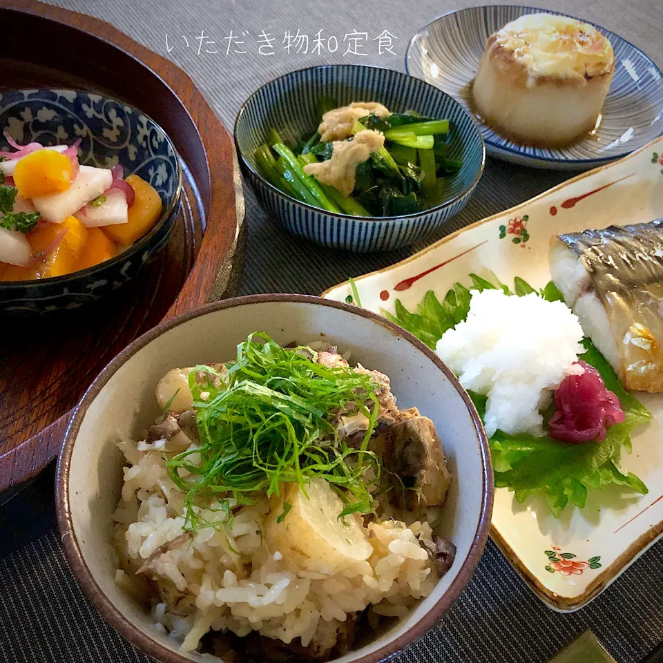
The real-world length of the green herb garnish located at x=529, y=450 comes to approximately 0.10 m.
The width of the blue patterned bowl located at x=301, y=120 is 0.10 m.
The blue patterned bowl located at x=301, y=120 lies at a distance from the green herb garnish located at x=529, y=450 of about 0.18 m.
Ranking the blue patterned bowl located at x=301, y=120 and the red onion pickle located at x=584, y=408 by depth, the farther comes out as the blue patterned bowl.
